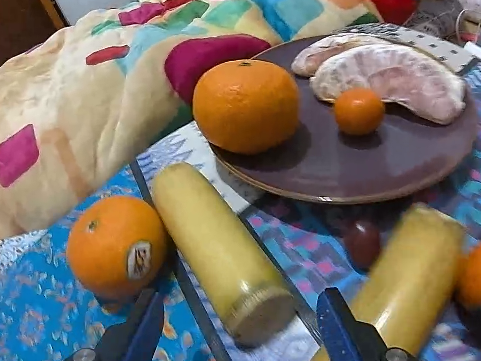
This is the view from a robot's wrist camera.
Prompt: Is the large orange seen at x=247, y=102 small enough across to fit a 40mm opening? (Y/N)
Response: N

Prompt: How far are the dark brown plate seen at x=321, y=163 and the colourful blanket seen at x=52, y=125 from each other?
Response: approx. 398mm

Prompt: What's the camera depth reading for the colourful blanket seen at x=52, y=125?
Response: approx. 388mm

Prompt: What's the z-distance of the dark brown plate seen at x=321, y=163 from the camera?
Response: approx. 187mm

